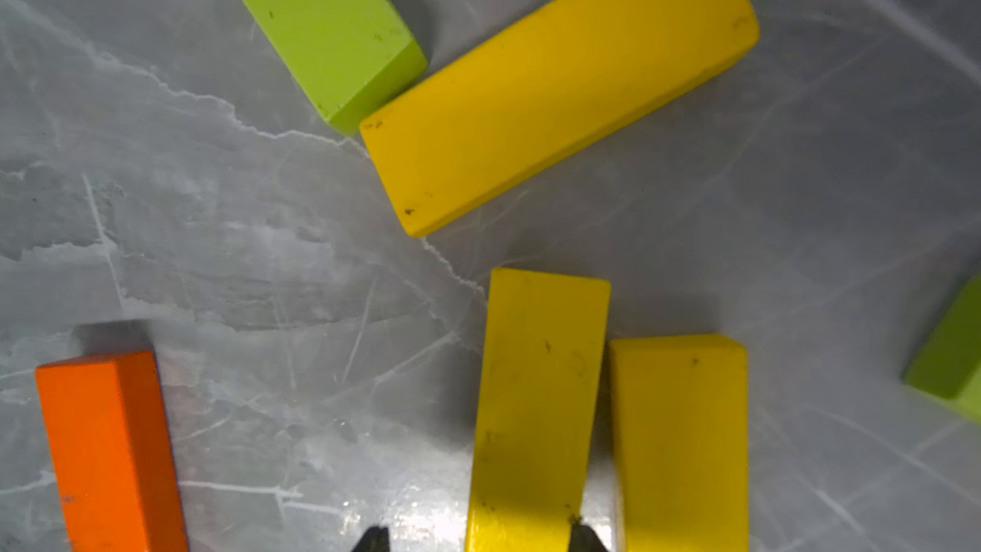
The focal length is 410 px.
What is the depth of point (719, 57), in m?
0.091
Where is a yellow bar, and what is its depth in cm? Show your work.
Pixel: (548, 312)
Opposite edges: (475, 444), (587, 456)
Apparent span = √((587 - 475)² + (456 - 444)²) = 113 px
Actual span ≈ 2.9 cm
Distance from the camera = focal length × actual span / apparent span = 410 × 2.9 / 113 = 10.5 cm
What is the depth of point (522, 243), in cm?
11.6
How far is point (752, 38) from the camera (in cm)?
9.0
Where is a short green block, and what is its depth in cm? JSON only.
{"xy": [319, 5], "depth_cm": 10.4}
